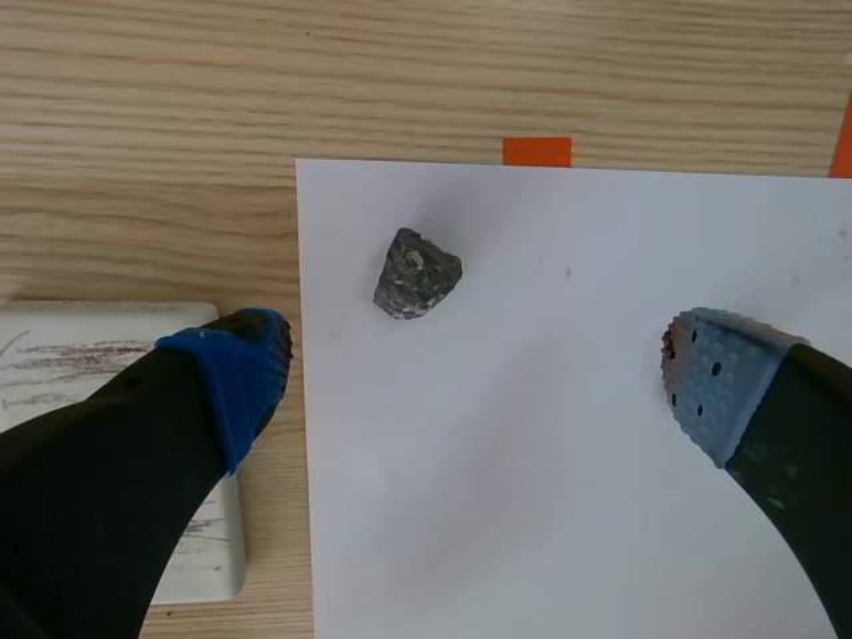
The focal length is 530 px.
Query: Hey, how wide's the smaller dark mineral?
Result: 1.9cm
Query: Could you figure out which of the white paper at column 510, row 485 and the smaller dark mineral is farther away?
A) the white paper
B) the smaller dark mineral
Result: A
Query: The white paper at column 510, row 485 and the smaller dark mineral at column 421, row 273: distance?
A) 23.4cm
B) 5.6cm
C) 9.0cm
D) 14.5cm
Result: C
